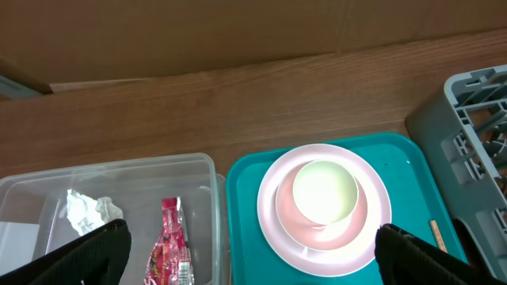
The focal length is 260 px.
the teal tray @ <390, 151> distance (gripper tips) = 14.8 inches
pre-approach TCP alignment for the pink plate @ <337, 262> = Right: 4.3 inches, down: 8.6 inches
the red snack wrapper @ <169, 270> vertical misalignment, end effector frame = Down: 9.7 inches
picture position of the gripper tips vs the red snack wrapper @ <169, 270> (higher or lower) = Higher
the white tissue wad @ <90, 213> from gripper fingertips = 14.8 inches
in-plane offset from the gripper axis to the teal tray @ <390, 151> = Right: 8.4 inches, down: 4.6 inches
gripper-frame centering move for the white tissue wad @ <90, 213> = Left: 9.5 inches, down: 7.3 inches
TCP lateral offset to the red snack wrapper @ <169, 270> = Left: 4.7 inches
